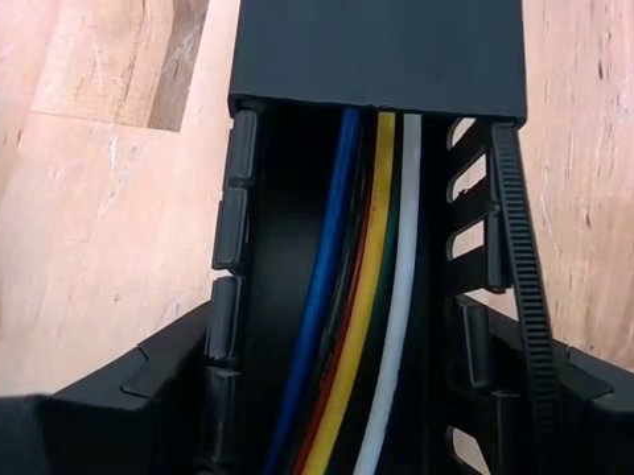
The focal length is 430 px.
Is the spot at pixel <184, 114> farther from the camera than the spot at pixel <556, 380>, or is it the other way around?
the spot at pixel <184, 114>

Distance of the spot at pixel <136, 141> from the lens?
approximately 0.12 m

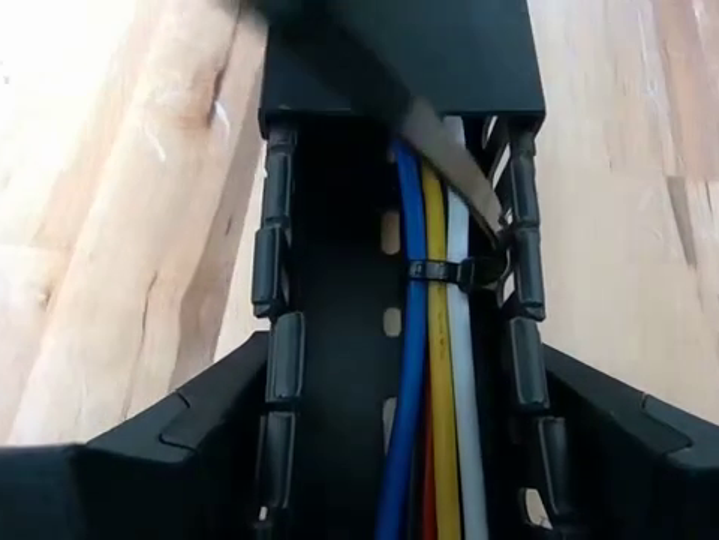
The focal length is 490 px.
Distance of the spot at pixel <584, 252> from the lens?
approximately 0.13 m

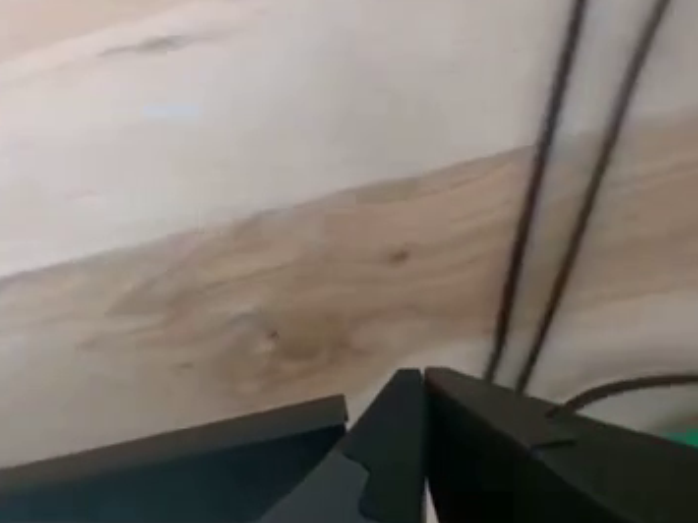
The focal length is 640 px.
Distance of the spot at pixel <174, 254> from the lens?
approximately 0.14 m

